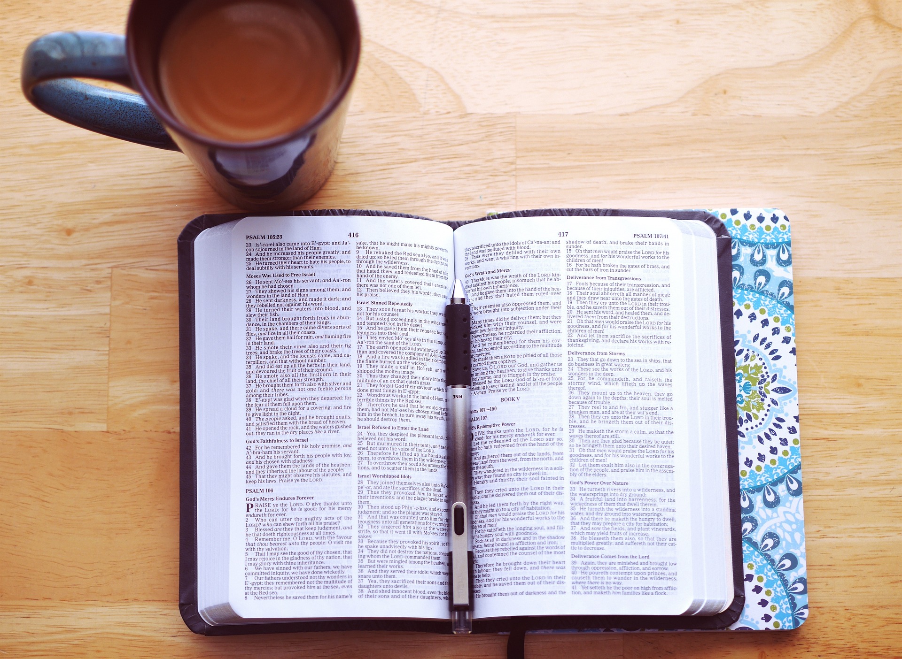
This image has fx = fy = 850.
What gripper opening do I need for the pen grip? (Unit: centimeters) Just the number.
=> 1.0
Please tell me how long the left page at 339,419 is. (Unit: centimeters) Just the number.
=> 16.1
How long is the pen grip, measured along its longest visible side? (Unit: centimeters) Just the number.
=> 3.2
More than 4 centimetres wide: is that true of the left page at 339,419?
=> yes
